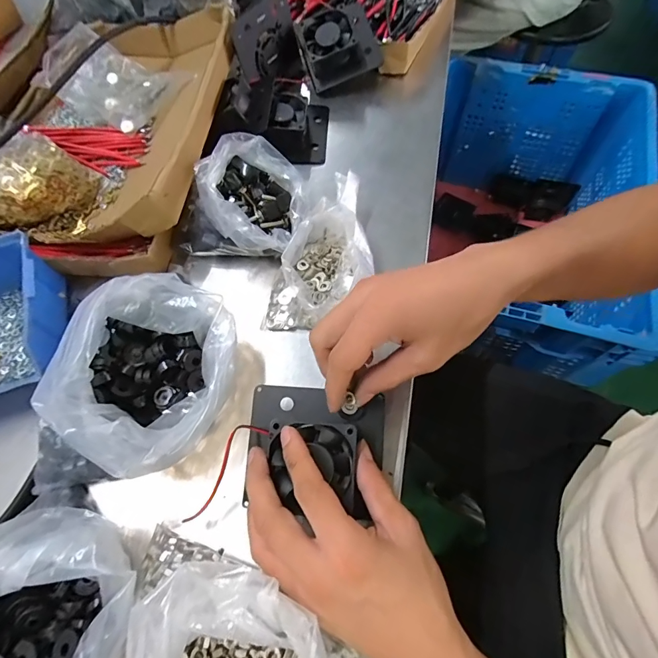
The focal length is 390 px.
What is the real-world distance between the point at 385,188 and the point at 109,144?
0.313 m

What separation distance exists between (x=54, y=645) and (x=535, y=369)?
2.295 feet

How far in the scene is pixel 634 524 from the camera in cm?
33.1

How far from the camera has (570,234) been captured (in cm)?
28.0

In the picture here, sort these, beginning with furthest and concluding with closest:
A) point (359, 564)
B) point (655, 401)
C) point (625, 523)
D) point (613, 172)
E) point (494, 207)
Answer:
point (655, 401) > point (494, 207) > point (613, 172) > point (625, 523) > point (359, 564)

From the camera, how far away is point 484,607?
0.422 metres

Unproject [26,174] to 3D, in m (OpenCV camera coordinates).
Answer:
(-0.286, -0.146, 0.370)

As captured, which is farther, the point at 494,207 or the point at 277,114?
the point at 494,207

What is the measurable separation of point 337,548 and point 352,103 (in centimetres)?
49.0

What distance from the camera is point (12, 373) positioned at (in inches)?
13.52

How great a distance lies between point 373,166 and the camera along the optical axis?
442 millimetres

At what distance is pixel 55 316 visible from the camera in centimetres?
35.1

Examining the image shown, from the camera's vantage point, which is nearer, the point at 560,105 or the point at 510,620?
the point at 510,620

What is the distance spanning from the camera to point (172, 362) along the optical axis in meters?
0.324

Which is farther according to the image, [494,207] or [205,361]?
[494,207]

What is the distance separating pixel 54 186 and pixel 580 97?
36.34 inches

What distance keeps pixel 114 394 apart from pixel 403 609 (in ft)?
0.828

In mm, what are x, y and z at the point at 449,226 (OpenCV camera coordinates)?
(301, -256, 980)

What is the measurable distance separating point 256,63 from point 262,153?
0.586 ft

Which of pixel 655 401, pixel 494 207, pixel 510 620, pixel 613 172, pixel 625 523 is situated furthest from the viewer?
pixel 655 401

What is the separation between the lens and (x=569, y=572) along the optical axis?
39.7 cm

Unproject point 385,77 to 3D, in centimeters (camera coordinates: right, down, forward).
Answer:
(7.3, -32.6, 50.9)

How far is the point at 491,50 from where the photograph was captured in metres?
1.137
